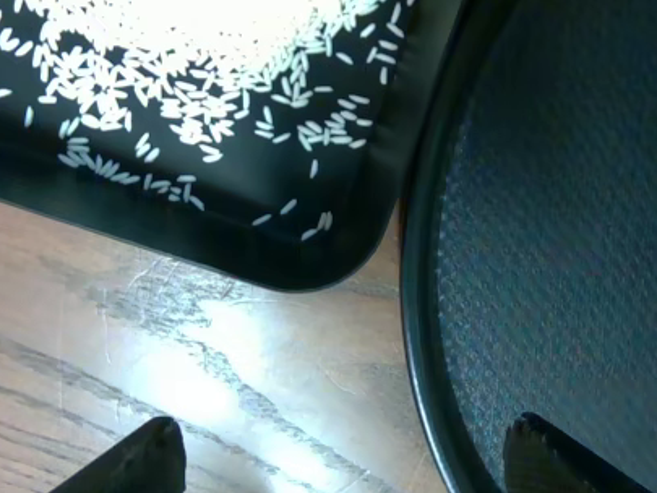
(1) Along the tool's pointing axis, how far past the tip is the rice located at <182, 30>?
Solution: 10 centimeters from the fingertips.
(2) Estimate how much forward motion is left before the fingertips draw level with the shallow black tray located at <294, 265>.
Solution: Roughly 8 centimeters.
(3) What lateral and vertical jog brings the TCP onto the line toward the rice located at <182, 30>?
Solution: Roughly 5 centimeters to the left and 6 centimeters up.
(4) Are you pointing at the shallow black tray located at <294, 265> closely enough that the miss is under 3 centimeters?
Solution: yes
